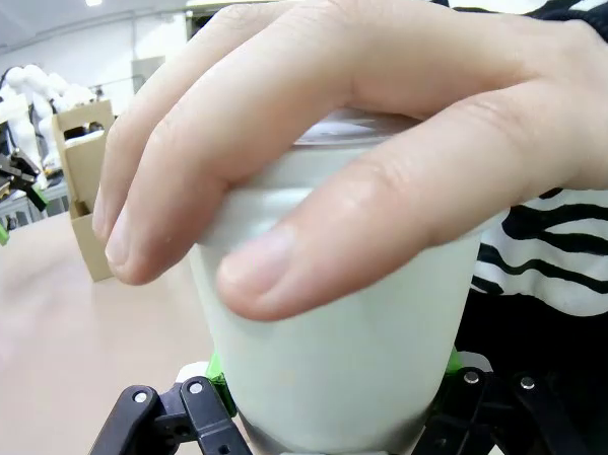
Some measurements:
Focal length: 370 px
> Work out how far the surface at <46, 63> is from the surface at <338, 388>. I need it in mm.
6598 millimeters
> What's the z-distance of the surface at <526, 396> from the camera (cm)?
7.8 centimeters
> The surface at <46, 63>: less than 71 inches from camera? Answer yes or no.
no
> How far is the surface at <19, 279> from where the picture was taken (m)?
0.459 meters
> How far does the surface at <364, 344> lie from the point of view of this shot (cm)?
7.0 centimeters
